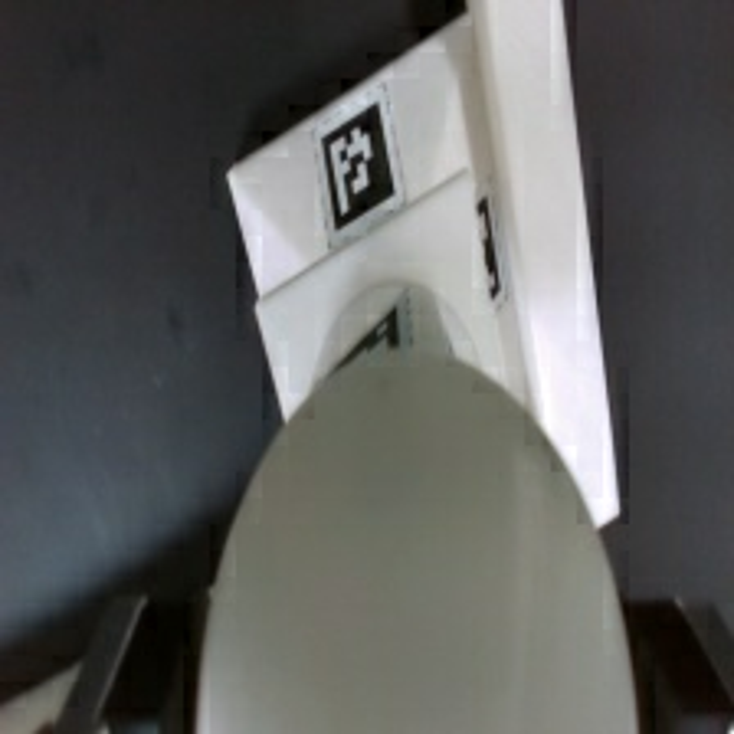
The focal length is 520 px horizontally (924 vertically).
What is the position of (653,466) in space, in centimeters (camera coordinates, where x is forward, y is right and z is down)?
(21.5, 11.6, 2.5)

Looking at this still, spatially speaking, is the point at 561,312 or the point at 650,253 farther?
the point at 650,253

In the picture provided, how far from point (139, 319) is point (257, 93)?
0.218ft

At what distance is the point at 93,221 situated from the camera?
0.188 m

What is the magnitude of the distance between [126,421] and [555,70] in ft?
0.560

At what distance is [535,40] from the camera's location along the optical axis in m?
0.154

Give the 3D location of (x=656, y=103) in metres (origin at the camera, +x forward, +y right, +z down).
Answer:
(0.186, 0.102, -0.052)

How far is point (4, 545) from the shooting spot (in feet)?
0.700

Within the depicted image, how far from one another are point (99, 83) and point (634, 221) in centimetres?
19.3

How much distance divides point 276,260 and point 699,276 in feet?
0.524

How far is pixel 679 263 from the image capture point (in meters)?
0.198

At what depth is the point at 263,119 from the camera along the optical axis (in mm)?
183

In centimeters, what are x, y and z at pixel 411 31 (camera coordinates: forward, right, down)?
(17.8, 1.3, -6.4)

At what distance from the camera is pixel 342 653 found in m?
0.066

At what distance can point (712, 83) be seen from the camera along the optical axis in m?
0.185

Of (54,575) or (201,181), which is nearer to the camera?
(201,181)

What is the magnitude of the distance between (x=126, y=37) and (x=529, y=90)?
5.24 inches

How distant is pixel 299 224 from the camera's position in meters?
0.177

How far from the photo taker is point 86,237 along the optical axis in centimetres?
18.9

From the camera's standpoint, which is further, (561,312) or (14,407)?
(14,407)

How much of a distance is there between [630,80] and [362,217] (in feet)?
0.328

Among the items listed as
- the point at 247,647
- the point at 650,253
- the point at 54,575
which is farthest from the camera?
the point at 54,575

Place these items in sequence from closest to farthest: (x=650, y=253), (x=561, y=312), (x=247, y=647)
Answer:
(x=247, y=647), (x=561, y=312), (x=650, y=253)
